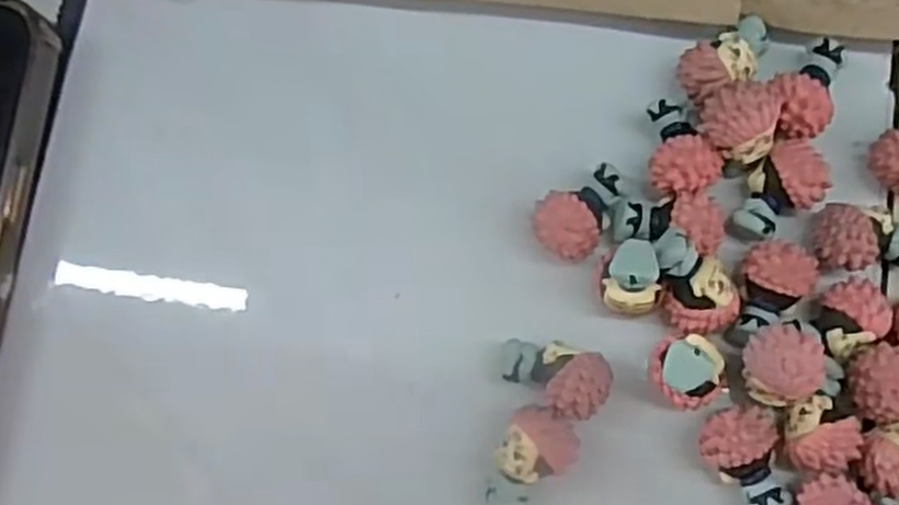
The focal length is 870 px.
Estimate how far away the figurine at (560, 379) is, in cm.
23.3
